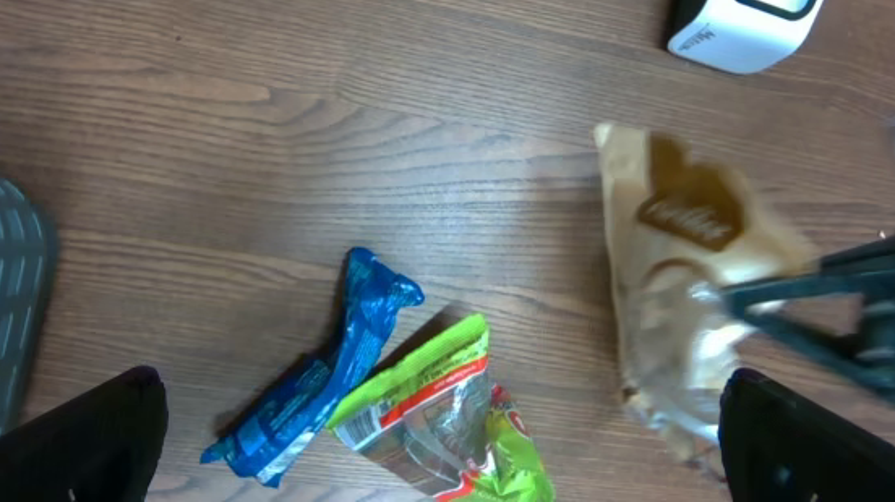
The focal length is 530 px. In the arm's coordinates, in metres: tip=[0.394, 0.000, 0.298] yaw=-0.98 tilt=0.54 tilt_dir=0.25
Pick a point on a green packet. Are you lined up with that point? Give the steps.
Green packet: at (427, 420)
Spot straight below the gripper: (356, 279)
Gap right in the picture ≈ 0.046 m
Gap up in the picture ≈ -0.091 m
Picture right, in the arm's axes = (cos(yaw), sin(yaw)) = (cos(-0.98), sin(-0.98)) = (0.557, -0.830)
Picture up, in the arm's axes = (-sin(yaw), cos(yaw)) = (0.830, 0.557)
Move = gap right × picture right + gap up × picture up = 0.046 × (0.557, -0.830) + (-0.091) × (0.830, 0.557) = (-0.050, -0.089) m
Goal = tip + move = (0.394, 0.000) + (-0.050, -0.089) = (0.344, -0.089) m
Distance to move = √((-0.050)² + (-0.089)²) = 0.102 m
Lined up (within 0.02 m)? 0.102 ≥ 0.02, so no
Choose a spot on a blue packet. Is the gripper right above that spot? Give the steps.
Blue packet: at (261, 446)
Spot straight below the gripper: (356, 279)
Gap right in the picture ≈ -0.061 m
Gap up in the picture ≈ -0.109 m
Picture right, in the arm's axes = (cos(yaw), sin(yaw)) = (cos(-0.98), sin(-0.98)) = (0.557, -0.830)
Picture up, in the arm's axes = (-sin(yaw), cos(yaw)) = (0.830, 0.557)
Move = gap right × picture right + gap up × picture up = -0.061 × (0.557, -0.830) + (-0.109) × (0.830, 0.557) = (-0.124, -0.010) m
Goal = tip + move = (0.394, 0.000) + (-0.124, -0.010) = (0.270, -0.010) m
Distance to move = √((-0.124)² + (-0.010)²) = 0.124 m
Lined up (within 0.02 m)? 0.124 ≥ 0.02, so no
